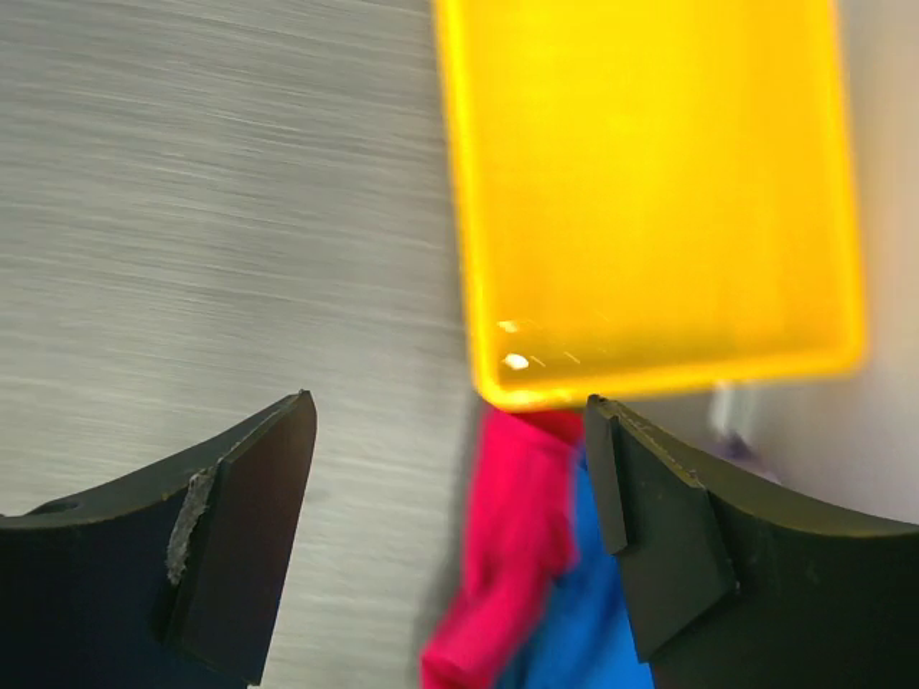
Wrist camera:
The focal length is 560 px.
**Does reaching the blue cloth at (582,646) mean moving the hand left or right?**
right

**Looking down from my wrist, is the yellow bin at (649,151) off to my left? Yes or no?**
no

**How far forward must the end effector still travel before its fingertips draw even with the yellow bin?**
28.7 cm

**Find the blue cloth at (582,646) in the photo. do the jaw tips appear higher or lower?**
higher

